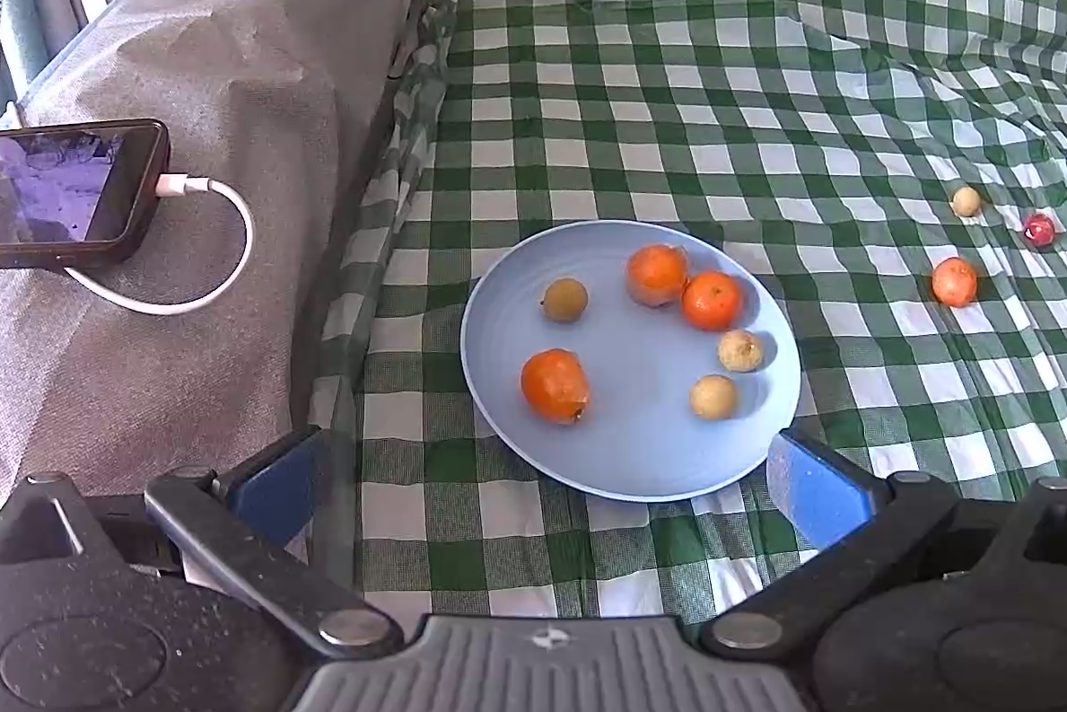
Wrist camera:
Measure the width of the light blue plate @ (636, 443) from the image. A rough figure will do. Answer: 19 centimeters
